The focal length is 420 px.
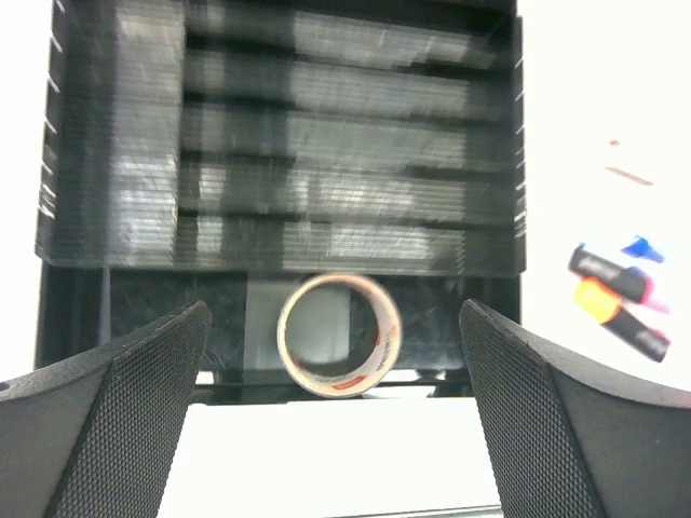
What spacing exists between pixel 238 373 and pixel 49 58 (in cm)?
23.9

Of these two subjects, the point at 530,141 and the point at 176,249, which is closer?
the point at 176,249

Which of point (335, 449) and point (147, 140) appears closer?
point (147, 140)

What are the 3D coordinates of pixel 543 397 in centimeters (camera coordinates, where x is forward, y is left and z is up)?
(8.8, -4.0, -2.8)

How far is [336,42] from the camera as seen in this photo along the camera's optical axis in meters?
0.334

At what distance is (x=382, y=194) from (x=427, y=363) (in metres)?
0.140

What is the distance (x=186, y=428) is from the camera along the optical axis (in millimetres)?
305

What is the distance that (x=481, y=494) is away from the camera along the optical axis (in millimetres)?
344

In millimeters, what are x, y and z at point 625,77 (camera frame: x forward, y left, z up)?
(398, -262, 177)

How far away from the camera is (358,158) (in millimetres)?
337

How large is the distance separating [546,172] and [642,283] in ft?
0.433

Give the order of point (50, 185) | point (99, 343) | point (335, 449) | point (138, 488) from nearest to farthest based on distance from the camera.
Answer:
point (138, 488) → point (50, 185) → point (99, 343) → point (335, 449)

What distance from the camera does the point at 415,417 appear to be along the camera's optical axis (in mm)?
338

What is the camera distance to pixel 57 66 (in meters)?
0.258

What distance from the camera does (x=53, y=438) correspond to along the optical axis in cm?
7.4

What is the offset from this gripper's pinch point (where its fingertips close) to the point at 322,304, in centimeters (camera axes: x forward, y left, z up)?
(17.9, 1.5, -0.9)

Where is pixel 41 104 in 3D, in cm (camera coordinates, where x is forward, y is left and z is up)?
(30.3, 22.6, 11.5)

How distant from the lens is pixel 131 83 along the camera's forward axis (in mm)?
294

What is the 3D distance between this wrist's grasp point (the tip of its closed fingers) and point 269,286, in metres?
0.181

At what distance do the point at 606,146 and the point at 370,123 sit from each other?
22.7 cm

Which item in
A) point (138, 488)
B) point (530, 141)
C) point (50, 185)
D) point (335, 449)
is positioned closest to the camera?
point (138, 488)

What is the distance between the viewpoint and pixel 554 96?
1.254 feet

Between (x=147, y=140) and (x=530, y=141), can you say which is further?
(x=530, y=141)

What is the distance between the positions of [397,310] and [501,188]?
0.127 metres

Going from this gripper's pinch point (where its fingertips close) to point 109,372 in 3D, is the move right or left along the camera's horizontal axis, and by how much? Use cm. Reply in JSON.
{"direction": "left", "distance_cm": 4.5}

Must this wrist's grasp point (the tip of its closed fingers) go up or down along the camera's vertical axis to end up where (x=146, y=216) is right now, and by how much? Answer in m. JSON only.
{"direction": "up", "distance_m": 0.057}

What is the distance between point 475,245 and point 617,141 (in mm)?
184
